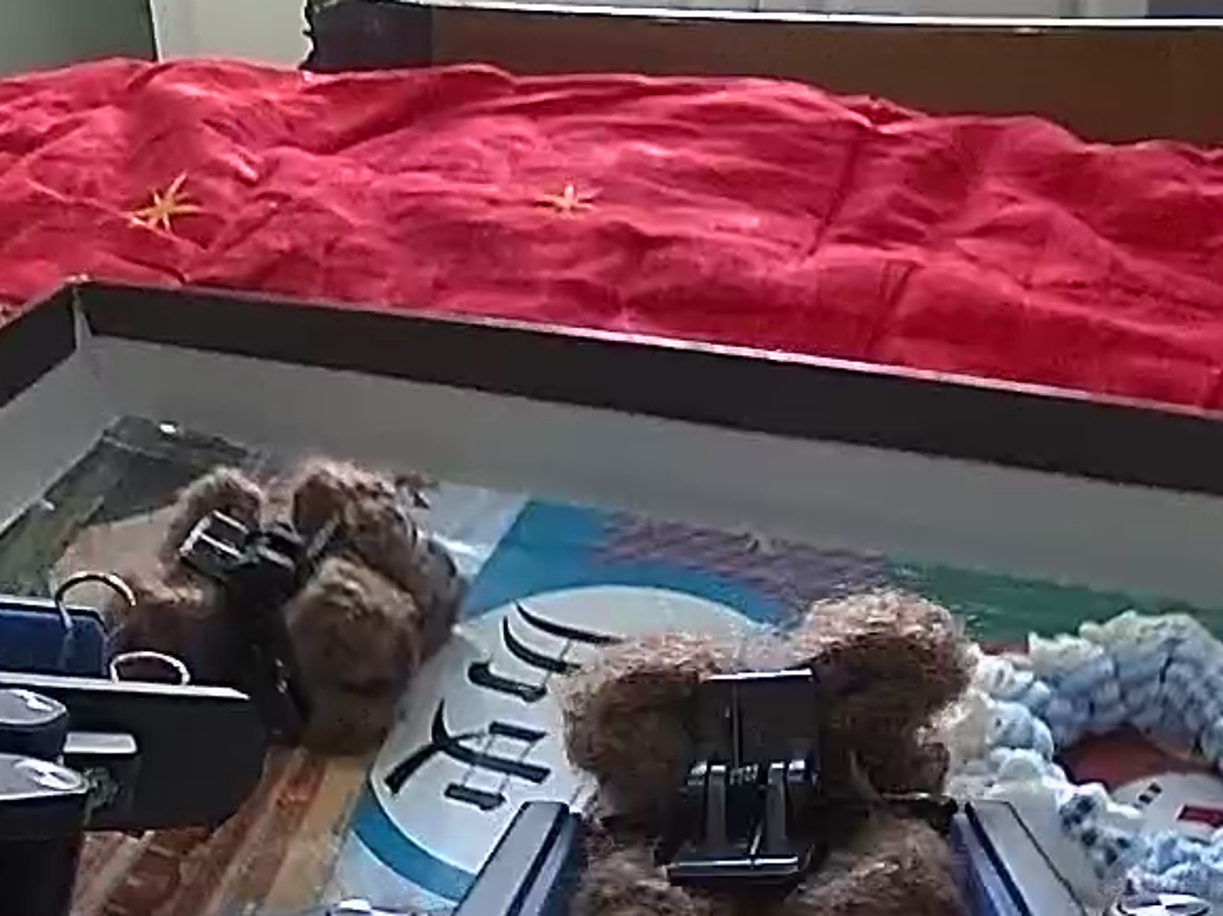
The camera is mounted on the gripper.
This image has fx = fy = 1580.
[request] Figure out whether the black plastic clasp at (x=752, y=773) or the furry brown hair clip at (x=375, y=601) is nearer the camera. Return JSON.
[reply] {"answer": "black plastic clasp"}
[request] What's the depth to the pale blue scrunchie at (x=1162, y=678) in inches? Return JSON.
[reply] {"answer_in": 9.3}
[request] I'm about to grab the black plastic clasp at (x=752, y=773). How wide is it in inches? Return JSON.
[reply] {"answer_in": 0.5}
